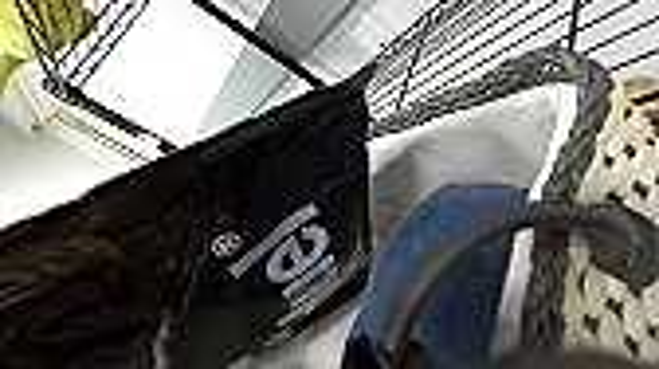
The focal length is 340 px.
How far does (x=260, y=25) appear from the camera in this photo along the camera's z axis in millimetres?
775

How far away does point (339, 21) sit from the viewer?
0.67 metres
